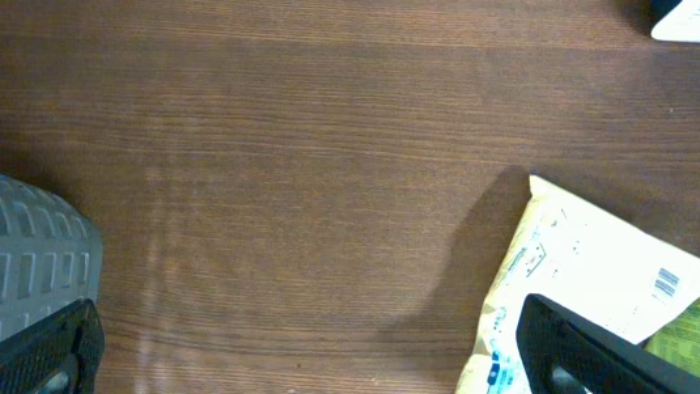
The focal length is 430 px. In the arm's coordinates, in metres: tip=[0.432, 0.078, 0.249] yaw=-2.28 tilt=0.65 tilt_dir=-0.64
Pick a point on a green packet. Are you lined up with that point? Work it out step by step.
Green packet: pixel (691, 342)
Spot straight below the gripper: (326, 272)
Offset right in the image ≈ 0.249 m
Offset up in the image ≈ -0.042 m
Image right, in the arm's axes = (cos(yaw), sin(yaw)) = (cos(-2.28), sin(-2.28)) = (-0.651, -0.759)
Image up, in the arm's axes = (-sin(yaw), cos(yaw)) = (0.759, -0.651)
Move = offset right × image right + offset up × image up = 0.249 × (-0.651, -0.759) + (-0.042) × (0.759, -0.651) = (-0.194, -0.162) m
New position = tip + move = (0.432, 0.078) + (-0.194, -0.162) = (0.238, -0.084) m
Distance to move = √((-0.194)² + (-0.162)²) = 0.253 m
Lined up (within 0.02 m)? 0.253 ≥ 0.02, so no
